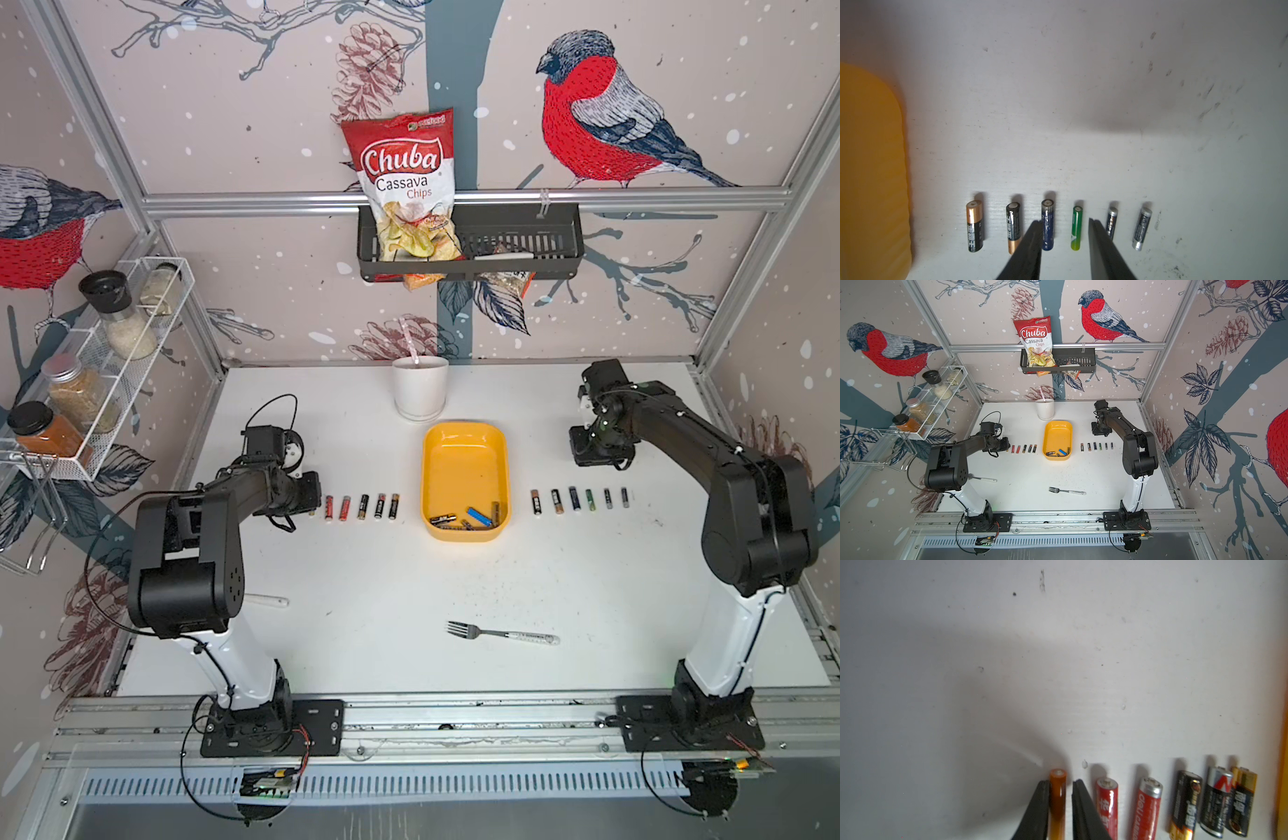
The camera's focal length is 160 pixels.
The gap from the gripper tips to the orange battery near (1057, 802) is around 0.9 centimeters.
